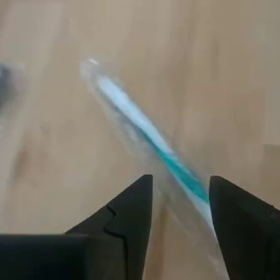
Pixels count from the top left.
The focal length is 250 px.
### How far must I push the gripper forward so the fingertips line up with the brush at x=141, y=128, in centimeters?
~4.2 cm

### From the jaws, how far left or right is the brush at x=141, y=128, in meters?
left: 0.023 m

